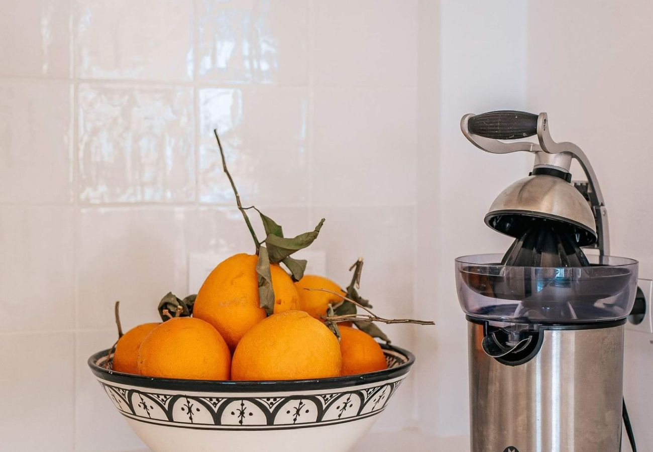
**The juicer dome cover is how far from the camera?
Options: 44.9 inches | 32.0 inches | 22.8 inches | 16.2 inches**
32.0 inches

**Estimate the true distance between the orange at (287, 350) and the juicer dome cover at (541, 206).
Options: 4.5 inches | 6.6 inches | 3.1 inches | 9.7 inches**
9.7 inches

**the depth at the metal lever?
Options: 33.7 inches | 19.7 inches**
33.7 inches

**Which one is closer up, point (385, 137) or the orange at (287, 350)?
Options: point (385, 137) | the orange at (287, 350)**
the orange at (287, 350)

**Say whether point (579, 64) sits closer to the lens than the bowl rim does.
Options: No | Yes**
No

